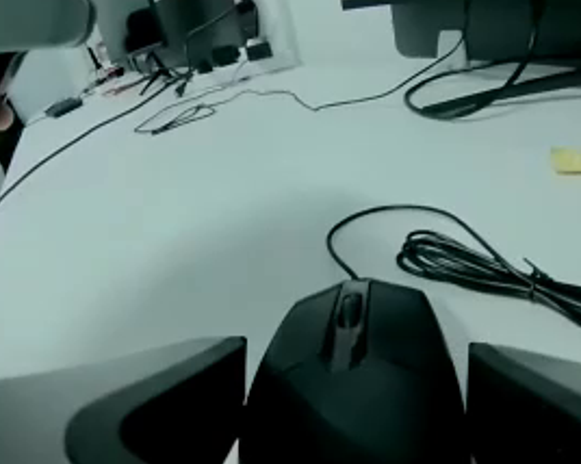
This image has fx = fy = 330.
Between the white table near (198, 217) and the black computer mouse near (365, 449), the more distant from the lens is the white table.
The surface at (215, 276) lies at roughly 7 in from the camera.
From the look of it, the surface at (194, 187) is 11 in from the camera.
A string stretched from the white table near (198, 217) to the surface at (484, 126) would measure 10 in.
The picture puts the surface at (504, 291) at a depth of 5 in.
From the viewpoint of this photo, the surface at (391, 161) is 9 in away.
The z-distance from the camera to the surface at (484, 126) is 9 in.
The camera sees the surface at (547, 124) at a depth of 8 in.
